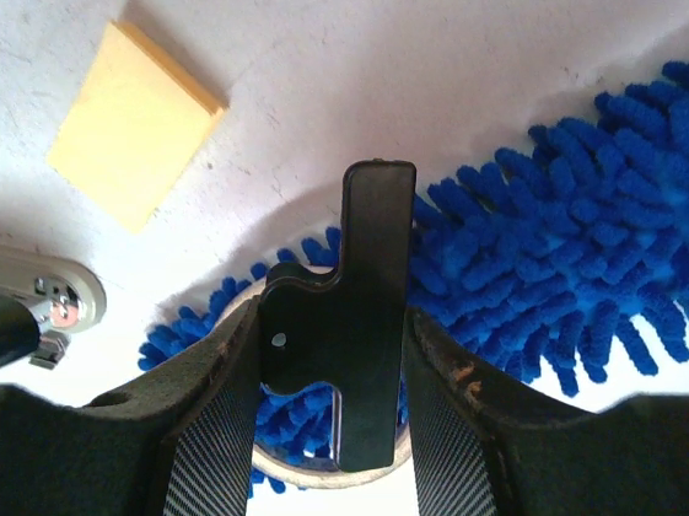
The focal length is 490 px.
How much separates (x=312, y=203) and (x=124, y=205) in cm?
8.7

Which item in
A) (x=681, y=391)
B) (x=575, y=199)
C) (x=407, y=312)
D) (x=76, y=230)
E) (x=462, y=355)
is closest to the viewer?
(x=462, y=355)

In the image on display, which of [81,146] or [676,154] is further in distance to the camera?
[81,146]

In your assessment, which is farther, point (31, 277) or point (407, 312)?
point (31, 277)

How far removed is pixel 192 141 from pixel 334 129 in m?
0.060

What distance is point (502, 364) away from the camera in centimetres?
18.3

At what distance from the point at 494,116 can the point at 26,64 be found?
0.651 ft

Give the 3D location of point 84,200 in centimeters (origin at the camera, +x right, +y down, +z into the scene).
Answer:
(-12.1, -2.7, 22.5)

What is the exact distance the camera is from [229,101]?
19.9 cm

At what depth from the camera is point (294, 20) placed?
185 mm

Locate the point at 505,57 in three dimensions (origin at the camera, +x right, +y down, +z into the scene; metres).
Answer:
(0.059, -0.073, 0.177)

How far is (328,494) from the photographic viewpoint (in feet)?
0.846

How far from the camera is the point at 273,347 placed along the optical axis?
0.141m

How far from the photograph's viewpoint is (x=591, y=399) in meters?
0.215

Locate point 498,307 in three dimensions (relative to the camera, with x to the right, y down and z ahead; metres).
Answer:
(0.054, 0.018, 0.172)

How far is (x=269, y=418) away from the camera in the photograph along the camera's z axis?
19.9cm

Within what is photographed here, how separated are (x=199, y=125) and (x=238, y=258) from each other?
6.0 centimetres

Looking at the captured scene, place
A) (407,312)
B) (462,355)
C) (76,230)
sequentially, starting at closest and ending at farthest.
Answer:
(462,355) → (407,312) → (76,230)

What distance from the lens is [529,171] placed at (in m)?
0.167

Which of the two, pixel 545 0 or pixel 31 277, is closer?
pixel 545 0

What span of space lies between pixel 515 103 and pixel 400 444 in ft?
0.445

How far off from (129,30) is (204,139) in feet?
0.160

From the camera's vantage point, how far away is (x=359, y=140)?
0.195 m
